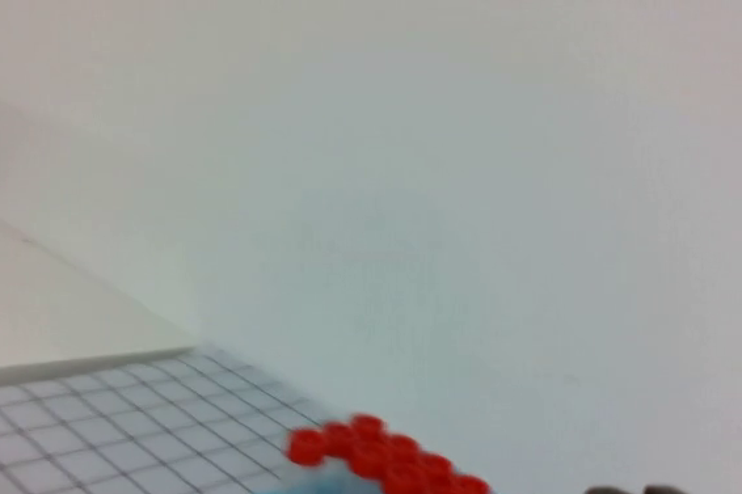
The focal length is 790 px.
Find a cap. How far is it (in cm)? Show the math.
Position in the image: (306, 442)
Opposite edges: (287, 447), (325, 447)
Apparent span = 325 - 287 = 38 px
Actual span ≈ 2.4 cm
Depth = focal length × actual span / apparent span = 790 × 2.4 / 38 = 49.9 cm
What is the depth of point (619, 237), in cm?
56.1
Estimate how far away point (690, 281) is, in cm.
53.4
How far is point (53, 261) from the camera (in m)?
1.06
